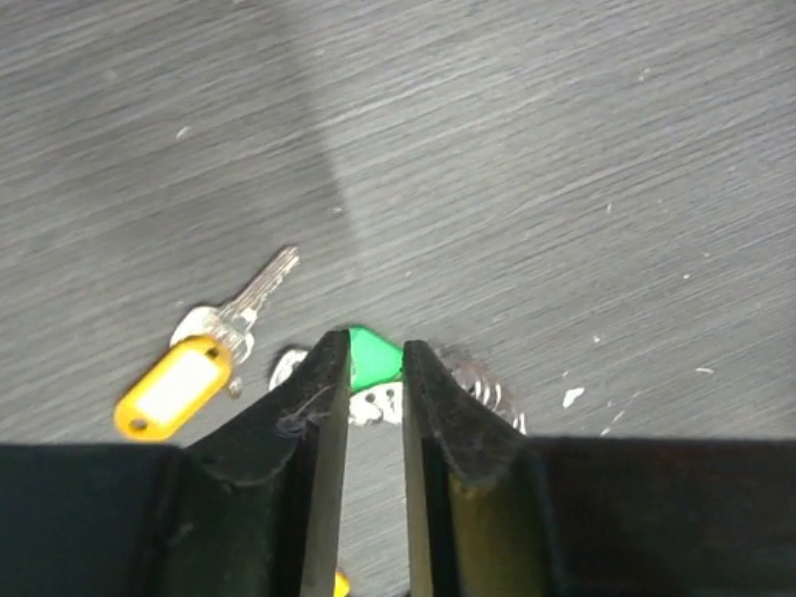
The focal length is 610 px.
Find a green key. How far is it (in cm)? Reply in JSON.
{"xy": [376, 359], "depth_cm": 22.4}
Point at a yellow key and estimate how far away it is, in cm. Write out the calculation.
Location: (193, 368)
Edge pixels: (152, 369), (194, 412)
Span in pixels = √((194 - 152)² + (412 - 369)²) = 60 px
True span ≈ 2.2 cm
Distance = focal length × true span / span in pixels = 610 × 2.2 / 60 = 22.4 cm
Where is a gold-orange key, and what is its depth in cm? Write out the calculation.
Location: (212, 341)
Edge pixels: (183, 321), (238, 363)
Span in pixels = √((238 - 183)² + (363 - 321)²) = 69 px
True span ≈ 2.4 cm
Distance = focal length × true span / span in pixels = 610 × 2.4 / 69 = 21.2 cm
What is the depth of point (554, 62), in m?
0.200
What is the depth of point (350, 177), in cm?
19.9
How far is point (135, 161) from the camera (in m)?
0.183
